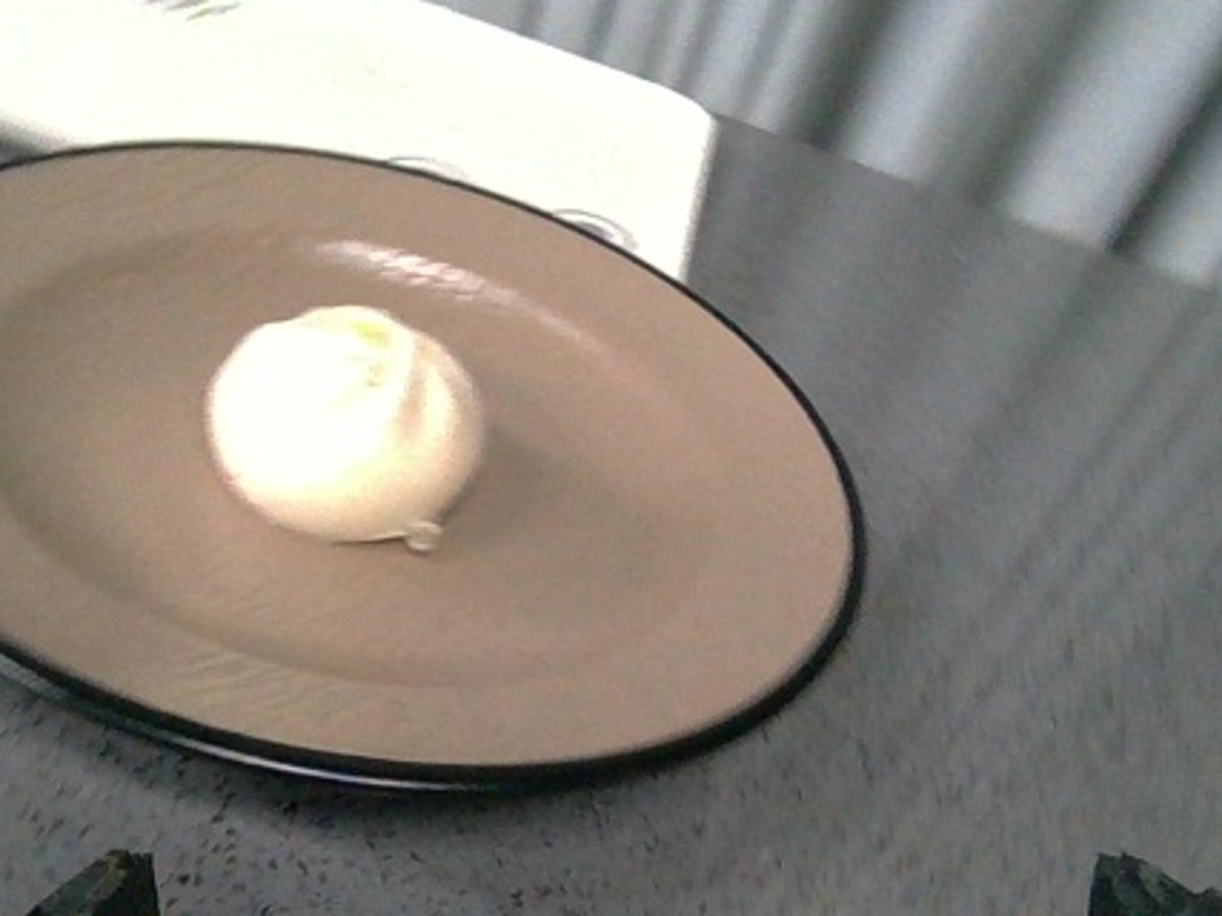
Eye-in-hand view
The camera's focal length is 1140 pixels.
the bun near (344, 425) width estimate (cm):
5.6
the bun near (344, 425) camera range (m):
0.224
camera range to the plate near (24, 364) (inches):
9.5
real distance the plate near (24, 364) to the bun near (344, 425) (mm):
75
